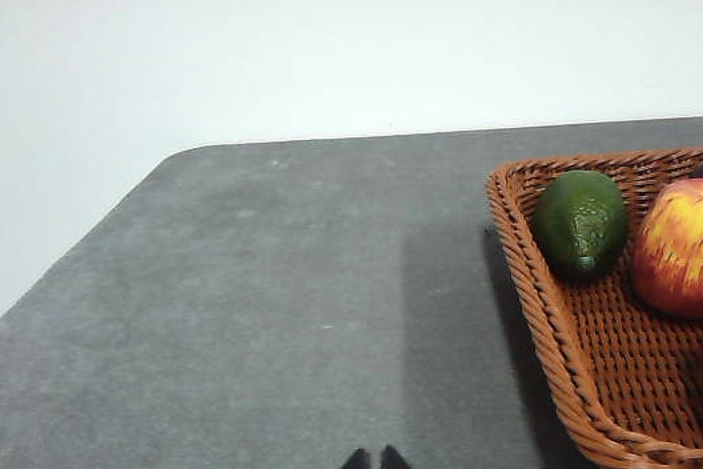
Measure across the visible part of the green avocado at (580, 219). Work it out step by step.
Actual span ~ 6.9 cm
Opposite edges: (559, 175), (606, 273)
Span in pixels = sqrt((606 - 559)**2 + (273 - 175)**2) = 109 px
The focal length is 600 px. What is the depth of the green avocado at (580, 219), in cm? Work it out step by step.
Distance from the camera = focal length * actual span / span in pixels = 600 * 6.9 / 109 = 38.0 cm
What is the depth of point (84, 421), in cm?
31.6
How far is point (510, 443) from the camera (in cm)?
28.3
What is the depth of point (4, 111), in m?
0.70
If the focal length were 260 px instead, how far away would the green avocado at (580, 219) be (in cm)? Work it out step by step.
Distance from the camera = focal length * actual span / span in pixels = 260 * 6.9 / 109 = 16.5 cm
